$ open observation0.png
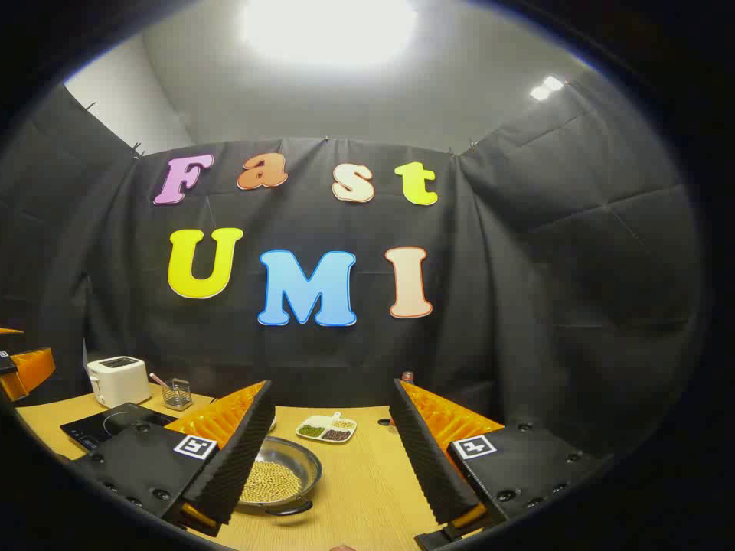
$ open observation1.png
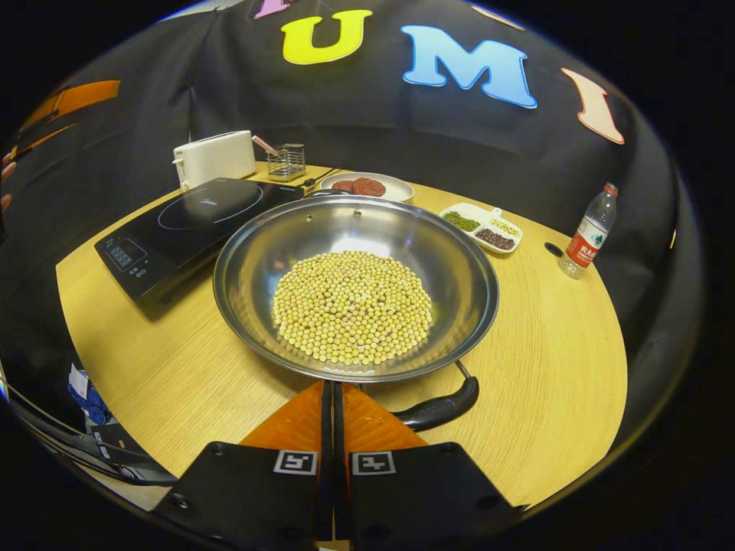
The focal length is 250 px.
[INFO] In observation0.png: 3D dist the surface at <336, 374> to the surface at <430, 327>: 41.4 cm
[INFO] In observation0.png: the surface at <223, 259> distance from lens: 83.6 cm
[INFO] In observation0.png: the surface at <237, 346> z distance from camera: 77.6 cm
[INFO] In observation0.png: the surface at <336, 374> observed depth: 82.2 cm
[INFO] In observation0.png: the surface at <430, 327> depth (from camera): 92.8 cm
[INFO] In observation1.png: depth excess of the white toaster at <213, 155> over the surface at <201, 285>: 19.5 cm
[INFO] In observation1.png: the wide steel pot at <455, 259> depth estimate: 26.4 cm
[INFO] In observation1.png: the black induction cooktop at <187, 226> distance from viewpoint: 28.3 cm
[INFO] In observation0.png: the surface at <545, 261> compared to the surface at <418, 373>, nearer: the surface at <545, 261>
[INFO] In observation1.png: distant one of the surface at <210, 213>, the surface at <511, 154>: the surface at <511, 154>
